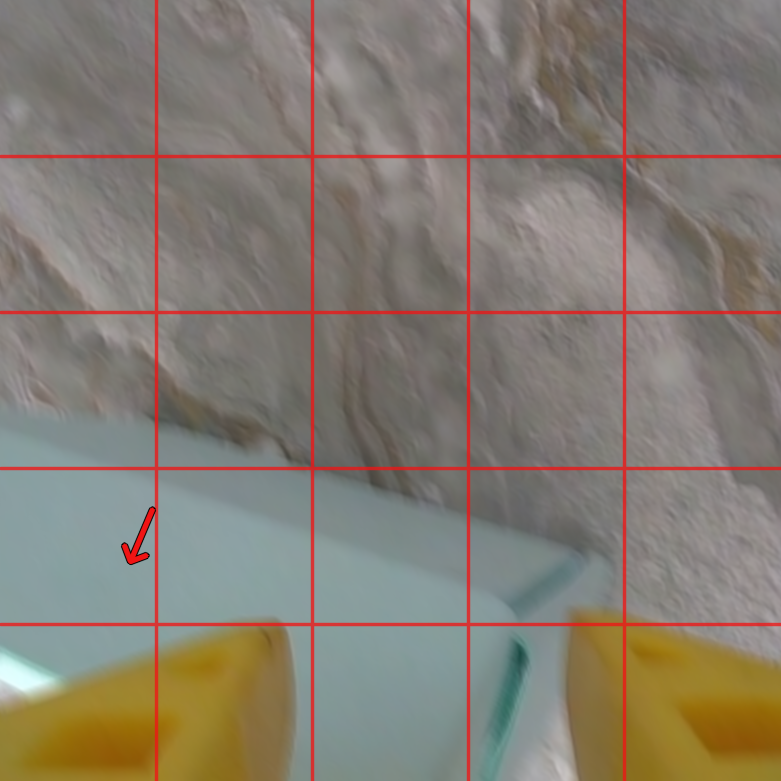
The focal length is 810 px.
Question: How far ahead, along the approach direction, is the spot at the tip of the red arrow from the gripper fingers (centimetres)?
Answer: 4.2 cm

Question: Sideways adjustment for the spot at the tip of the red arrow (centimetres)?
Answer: 5.1 cm to the left

